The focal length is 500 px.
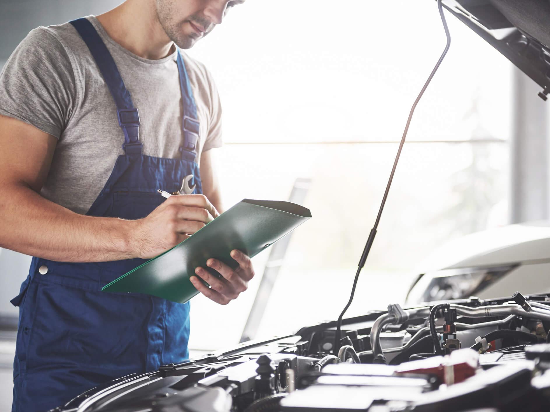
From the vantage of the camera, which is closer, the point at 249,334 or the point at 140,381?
the point at 140,381

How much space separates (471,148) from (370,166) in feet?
7.87

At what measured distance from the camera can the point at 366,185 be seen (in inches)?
389

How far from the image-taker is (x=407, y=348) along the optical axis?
1.09 meters

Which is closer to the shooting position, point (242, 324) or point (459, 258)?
point (459, 258)

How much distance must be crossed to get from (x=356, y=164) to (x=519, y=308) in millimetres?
9018

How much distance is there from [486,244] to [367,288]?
23.4ft

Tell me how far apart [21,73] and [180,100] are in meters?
0.39

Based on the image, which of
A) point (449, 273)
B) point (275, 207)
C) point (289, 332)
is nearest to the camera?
point (275, 207)

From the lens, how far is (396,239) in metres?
9.82

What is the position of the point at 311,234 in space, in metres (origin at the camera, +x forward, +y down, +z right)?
(10.30, 0.59, 0.76)

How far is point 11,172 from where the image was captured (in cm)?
96

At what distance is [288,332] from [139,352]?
0.35 metres

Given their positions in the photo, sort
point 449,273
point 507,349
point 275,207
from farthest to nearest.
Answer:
point 449,273
point 507,349
point 275,207

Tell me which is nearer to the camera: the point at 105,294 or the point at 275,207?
the point at 275,207

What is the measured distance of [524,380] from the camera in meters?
0.57

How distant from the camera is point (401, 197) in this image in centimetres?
992

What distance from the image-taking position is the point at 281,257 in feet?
10.7

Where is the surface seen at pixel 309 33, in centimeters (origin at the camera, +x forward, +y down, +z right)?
(513, -177, 36)

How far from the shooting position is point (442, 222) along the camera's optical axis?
959 centimetres

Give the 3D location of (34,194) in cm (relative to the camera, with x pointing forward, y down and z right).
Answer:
(95, -2, -45)

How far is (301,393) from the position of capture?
0.66 m

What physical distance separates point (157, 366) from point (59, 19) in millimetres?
4308
